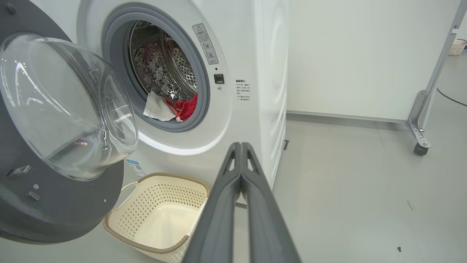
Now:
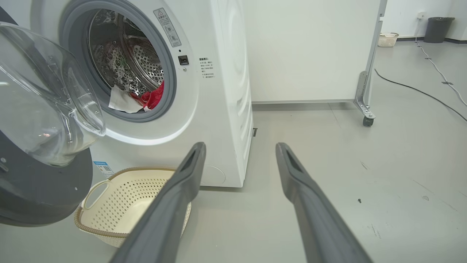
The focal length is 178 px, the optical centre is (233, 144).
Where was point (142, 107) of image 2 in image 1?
[175, 116]
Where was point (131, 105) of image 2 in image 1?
[164, 112]
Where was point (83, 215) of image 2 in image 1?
[111, 215]
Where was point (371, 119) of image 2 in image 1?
[425, 149]
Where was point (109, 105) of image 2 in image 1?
[144, 112]
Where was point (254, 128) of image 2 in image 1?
[286, 140]
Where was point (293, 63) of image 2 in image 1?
[338, 74]
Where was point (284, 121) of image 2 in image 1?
[320, 136]
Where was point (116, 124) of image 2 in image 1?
[149, 130]
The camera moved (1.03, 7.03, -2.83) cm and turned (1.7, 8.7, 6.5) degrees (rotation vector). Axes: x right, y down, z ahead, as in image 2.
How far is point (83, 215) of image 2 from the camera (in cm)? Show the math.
Match in image 1: (111, 215)
Lens distortion: too large to triangulate
Depth by eye ≈ 46.1 cm
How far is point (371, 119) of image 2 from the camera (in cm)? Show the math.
Match in image 1: (425, 149)
Lens distortion: too large to triangulate
Depth by eye ≈ 78.0 cm
